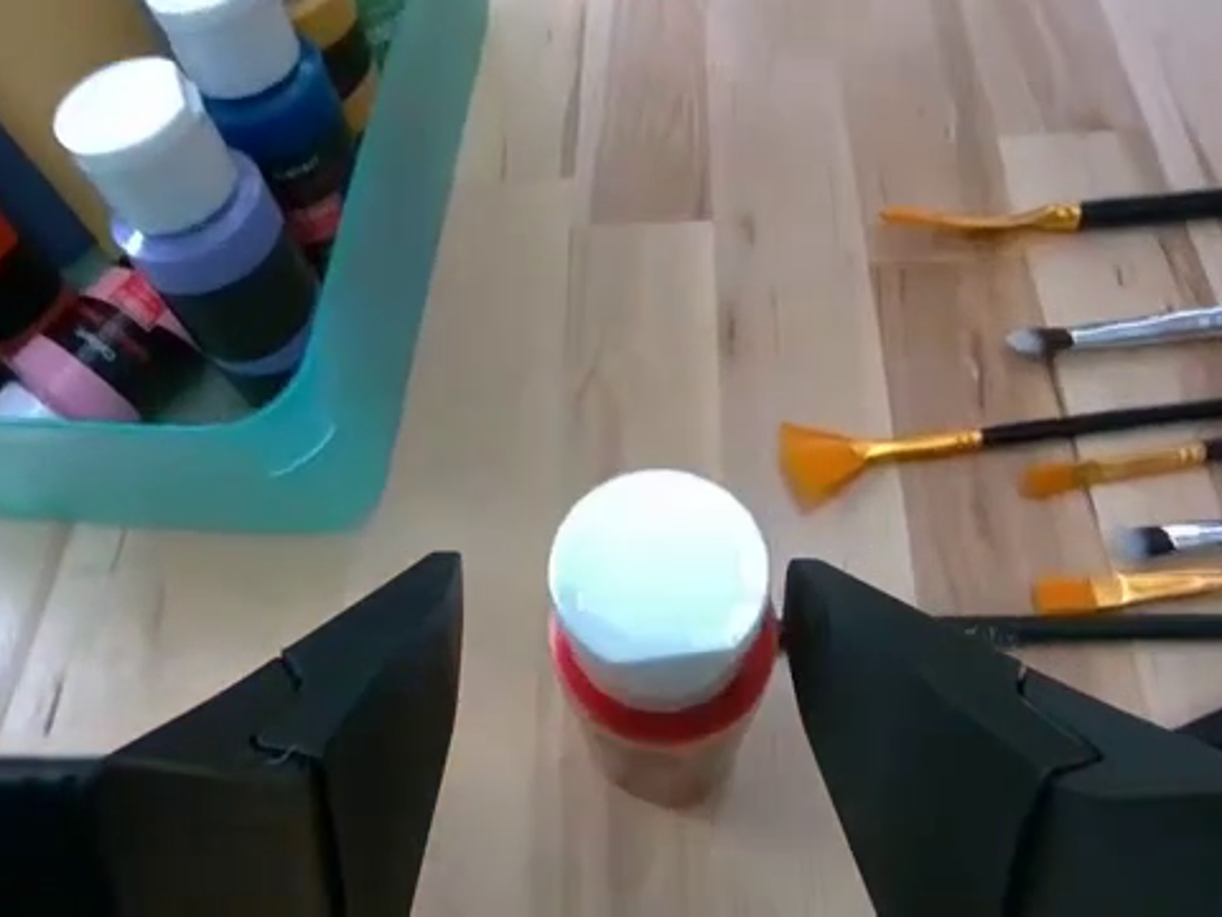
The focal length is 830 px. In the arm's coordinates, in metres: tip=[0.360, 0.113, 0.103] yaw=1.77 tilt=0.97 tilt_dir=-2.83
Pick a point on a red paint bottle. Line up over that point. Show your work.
Red paint bottle: at (660, 635)
Where the gripper would land: (628, 609)
Error right in the image ≈ 0.004 m
Error up in the image ≈ -0.009 m
Image right, in the arm's axes = (cos(yaw), sin(yaw)) = (cos(1.77), sin(1.77)) = (-0.198, 0.980)
Image up, in the arm's axes = (-sin(yaw), cos(yaw)) = (-0.980, -0.198)
Move = error right × image right + error up × image up = 0.004 × (-0.198, 0.980) + (-0.009) × (-0.980, -0.198) = (0.008, 0.006) m
Goal = tip + move = (0.360, 0.113) + (0.008, 0.006) = (0.368, 0.119) m
Distance to move = √(0.008² + 0.006²) = 0.010 m
Lined up before the move (within 0.02 m)? 0.010 < 0.02, so yes
